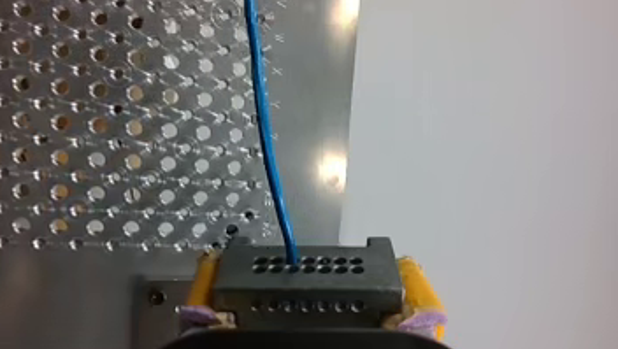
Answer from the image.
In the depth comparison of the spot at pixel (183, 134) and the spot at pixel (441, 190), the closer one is the spot at pixel (183, 134).
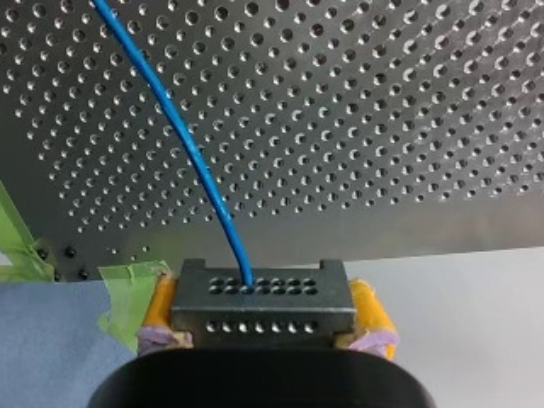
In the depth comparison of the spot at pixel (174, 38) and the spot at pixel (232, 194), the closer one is the spot at pixel (174, 38).
